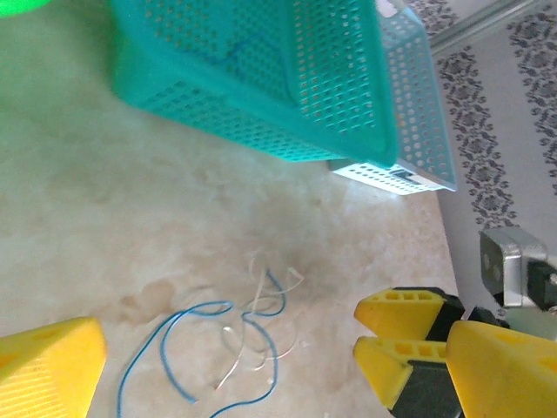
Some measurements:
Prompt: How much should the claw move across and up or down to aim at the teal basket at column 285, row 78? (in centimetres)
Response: Right: 1.1 cm, then up: 3.7 cm

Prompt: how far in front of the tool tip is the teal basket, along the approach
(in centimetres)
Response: Roughly 35.4 cm

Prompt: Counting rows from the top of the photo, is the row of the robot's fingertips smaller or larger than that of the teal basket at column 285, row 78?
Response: Larger

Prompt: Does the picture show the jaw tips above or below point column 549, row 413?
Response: Above

